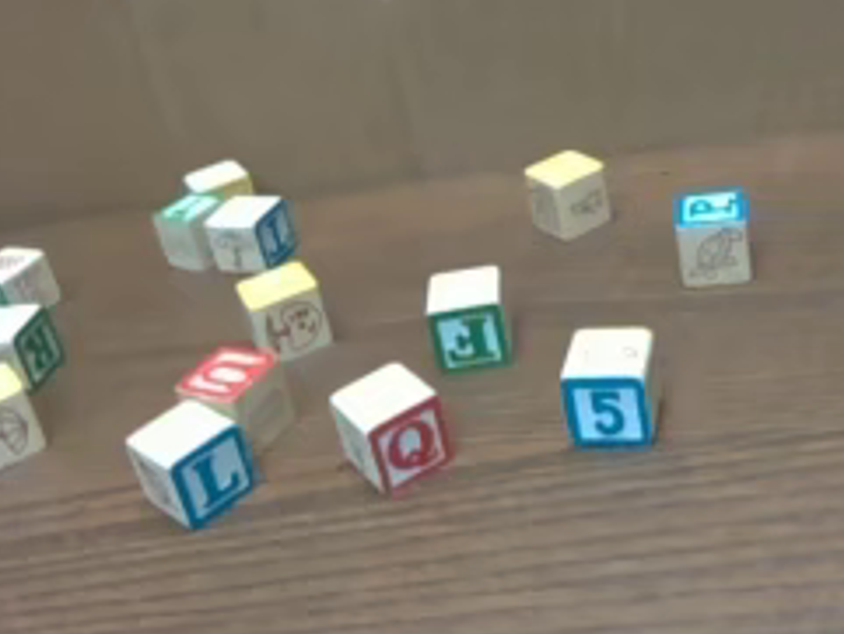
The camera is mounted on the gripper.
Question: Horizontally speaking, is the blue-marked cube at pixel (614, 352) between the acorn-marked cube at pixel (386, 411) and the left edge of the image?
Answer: No

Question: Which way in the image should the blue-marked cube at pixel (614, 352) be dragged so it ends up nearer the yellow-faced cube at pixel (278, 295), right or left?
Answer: Left

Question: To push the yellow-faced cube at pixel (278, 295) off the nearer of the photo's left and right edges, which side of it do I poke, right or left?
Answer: Right

